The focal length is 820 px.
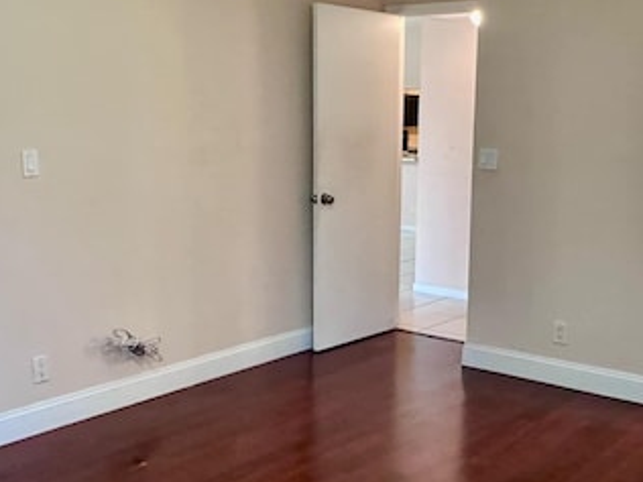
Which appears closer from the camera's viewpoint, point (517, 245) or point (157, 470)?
point (157, 470)

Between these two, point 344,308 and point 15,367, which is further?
point 344,308

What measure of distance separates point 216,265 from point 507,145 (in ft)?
5.83

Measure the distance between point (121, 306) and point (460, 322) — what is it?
2.65 metres

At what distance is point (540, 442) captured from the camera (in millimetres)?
3725

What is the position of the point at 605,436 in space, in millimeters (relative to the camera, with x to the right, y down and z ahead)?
(1352, 931, 3782)

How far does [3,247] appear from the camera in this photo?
3696 mm

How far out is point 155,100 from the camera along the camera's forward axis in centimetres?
424

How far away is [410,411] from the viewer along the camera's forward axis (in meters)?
4.14

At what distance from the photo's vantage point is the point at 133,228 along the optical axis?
4.21 m

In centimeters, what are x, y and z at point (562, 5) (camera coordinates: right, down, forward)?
(128, -125, 429)

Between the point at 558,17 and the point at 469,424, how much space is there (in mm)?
2193

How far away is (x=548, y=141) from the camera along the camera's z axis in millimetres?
4417

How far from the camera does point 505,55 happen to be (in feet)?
14.9

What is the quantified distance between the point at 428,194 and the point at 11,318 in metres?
3.92

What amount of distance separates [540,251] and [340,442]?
163 cm

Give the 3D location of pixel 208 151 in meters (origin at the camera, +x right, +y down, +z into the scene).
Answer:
(-0.61, -0.49, 4.54)

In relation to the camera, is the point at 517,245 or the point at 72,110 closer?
the point at 72,110

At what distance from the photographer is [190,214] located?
448 centimetres

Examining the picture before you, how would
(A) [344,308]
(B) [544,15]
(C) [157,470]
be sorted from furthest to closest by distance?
(A) [344,308] → (B) [544,15] → (C) [157,470]

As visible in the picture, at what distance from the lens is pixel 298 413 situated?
4126 mm

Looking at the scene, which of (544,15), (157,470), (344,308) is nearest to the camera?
(157,470)

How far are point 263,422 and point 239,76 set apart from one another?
1931 mm
